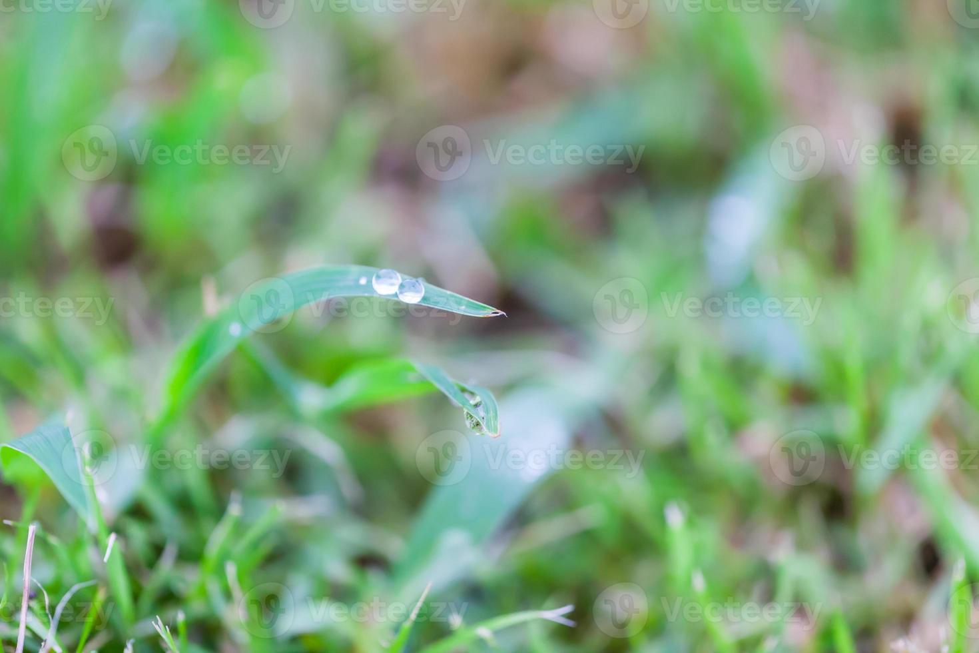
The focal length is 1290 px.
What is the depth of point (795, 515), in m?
0.20
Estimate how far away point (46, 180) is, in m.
0.23
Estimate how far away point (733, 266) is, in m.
0.23
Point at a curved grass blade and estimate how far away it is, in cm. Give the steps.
Location: (279, 306)
Edge pixels: (176, 356), (502, 312)
Size in pixels = sqrt((502 - 176)^2 + (356 - 312)^2) = 329 px
Real size: about 4.5 cm
Depth = focal length * real size / size in pixels = 1290 * 4.5 / 329 = 17.6 cm
